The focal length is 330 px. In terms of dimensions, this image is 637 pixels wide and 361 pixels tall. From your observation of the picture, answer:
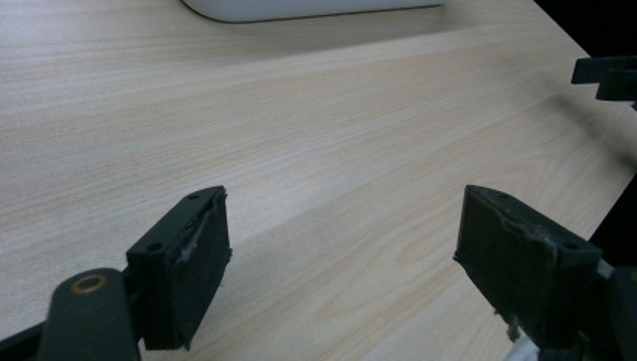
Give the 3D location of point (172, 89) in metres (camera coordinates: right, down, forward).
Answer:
(-0.073, -0.046, 0.162)

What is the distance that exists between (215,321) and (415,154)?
153mm

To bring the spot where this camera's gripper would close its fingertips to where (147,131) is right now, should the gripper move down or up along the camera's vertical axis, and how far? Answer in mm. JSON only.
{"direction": "up", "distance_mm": 30}

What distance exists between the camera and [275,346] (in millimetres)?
123

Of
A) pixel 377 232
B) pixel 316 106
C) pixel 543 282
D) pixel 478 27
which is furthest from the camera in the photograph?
pixel 478 27

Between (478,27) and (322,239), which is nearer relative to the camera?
(322,239)

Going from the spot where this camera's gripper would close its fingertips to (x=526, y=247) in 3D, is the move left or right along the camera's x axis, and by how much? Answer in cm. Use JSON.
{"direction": "right", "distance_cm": 3.5}

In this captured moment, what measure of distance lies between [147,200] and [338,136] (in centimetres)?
10.7

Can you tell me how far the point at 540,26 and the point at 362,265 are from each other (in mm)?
502

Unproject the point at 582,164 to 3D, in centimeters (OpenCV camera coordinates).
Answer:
(24.5, -1.5, 30.1)

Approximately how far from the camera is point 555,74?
390mm

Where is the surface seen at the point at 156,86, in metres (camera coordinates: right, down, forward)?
(-0.079, -0.046, 0.159)

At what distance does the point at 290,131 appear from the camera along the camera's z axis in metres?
0.18

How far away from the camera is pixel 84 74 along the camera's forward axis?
0.15 metres

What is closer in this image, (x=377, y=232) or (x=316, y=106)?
(x=377, y=232)

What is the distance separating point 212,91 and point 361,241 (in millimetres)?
110

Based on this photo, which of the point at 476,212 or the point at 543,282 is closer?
the point at 543,282

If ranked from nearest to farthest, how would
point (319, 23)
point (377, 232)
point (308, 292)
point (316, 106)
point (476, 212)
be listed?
point (476, 212)
point (308, 292)
point (377, 232)
point (316, 106)
point (319, 23)

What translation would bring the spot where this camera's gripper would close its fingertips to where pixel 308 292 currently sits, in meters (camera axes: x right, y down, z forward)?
(-0.014, 0.040, 0.025)

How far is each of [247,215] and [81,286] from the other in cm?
8.5

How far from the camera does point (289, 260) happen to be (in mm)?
142

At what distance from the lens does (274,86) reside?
191 millimetres

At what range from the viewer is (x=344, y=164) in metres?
0.18

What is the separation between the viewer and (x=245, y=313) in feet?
0.41

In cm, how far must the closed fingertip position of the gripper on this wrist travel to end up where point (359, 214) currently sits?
5.8

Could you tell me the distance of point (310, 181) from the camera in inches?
6.61

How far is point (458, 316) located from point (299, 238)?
0.298 ft
